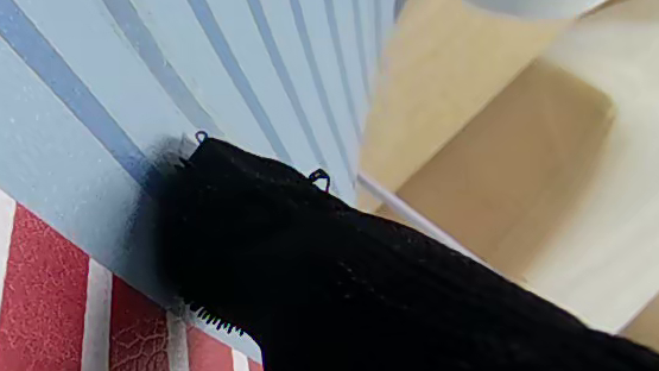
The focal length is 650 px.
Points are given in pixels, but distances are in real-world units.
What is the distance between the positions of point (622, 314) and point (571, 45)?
0.22 m

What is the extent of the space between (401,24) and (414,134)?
0.512 ft

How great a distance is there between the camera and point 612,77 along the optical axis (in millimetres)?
585

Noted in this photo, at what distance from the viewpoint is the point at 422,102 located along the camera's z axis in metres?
0.41

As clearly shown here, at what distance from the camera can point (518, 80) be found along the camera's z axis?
1.898 ft

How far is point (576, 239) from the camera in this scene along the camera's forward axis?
51.8cm

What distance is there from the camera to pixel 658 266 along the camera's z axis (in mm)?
517

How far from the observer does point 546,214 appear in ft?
1.73

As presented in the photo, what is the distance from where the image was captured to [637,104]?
0.57 metres

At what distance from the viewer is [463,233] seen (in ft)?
1.68

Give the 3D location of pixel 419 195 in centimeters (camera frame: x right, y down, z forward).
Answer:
(6.2, 0.9, 52.7)

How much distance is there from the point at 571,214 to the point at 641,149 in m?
0.07

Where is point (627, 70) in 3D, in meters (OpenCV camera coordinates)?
(0.216, -0.084, 0.589)

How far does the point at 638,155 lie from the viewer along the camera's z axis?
1.814 feet

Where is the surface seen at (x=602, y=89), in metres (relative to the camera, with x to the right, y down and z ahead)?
(0.196, -0.070, 0.579)
